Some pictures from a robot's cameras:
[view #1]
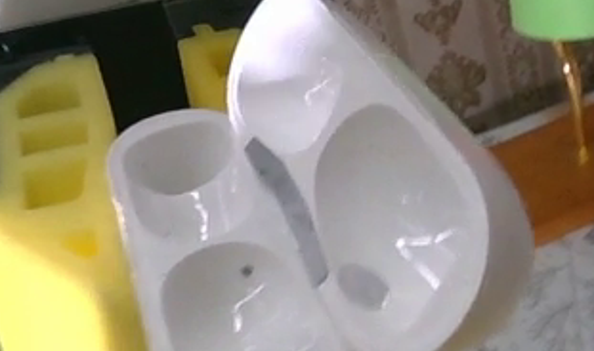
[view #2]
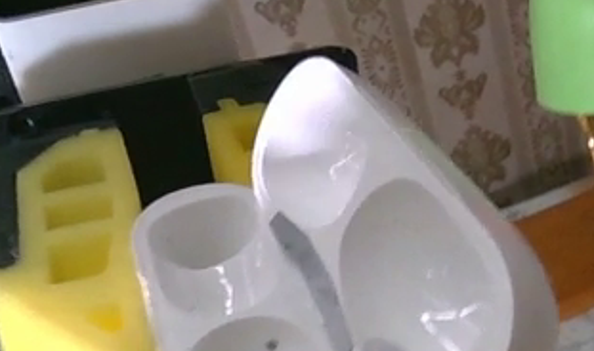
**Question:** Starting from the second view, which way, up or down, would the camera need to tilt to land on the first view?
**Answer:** Down.

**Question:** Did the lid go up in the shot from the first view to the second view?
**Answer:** No.

